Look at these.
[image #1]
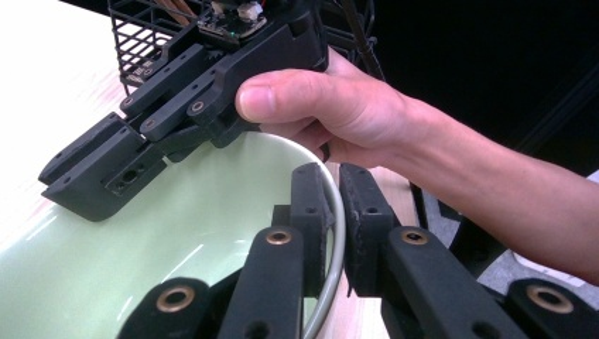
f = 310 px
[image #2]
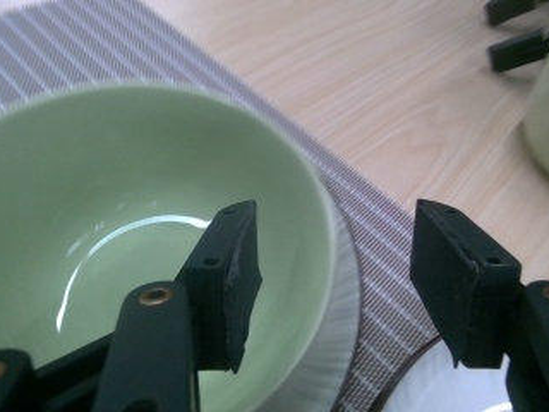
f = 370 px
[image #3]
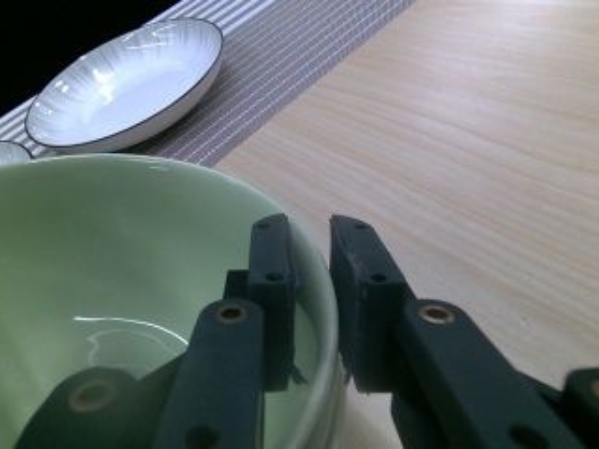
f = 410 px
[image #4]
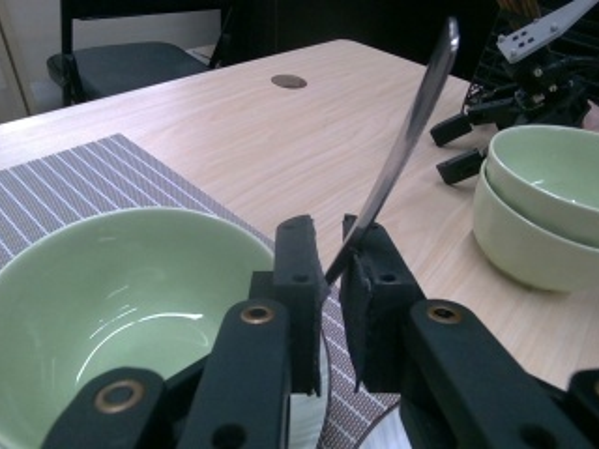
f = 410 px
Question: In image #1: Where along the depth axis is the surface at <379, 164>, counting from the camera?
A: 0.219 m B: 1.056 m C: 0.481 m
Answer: A

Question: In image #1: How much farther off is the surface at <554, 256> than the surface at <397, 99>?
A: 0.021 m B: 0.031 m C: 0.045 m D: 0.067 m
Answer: D

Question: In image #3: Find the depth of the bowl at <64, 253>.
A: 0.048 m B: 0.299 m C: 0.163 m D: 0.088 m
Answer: C

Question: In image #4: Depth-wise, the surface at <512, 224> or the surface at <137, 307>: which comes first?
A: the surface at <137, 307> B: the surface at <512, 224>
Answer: A

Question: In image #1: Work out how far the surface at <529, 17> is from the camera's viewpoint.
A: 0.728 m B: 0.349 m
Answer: A

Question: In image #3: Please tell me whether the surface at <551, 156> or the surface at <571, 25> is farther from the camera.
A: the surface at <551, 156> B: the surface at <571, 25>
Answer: B

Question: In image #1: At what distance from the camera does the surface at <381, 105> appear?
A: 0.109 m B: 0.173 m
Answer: B

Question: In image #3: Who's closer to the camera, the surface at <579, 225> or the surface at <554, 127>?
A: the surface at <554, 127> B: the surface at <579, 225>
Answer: B

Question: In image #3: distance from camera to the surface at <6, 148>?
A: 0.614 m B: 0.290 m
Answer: B

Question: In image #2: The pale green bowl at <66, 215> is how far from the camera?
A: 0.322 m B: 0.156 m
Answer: B

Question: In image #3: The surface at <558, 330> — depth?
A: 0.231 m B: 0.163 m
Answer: B

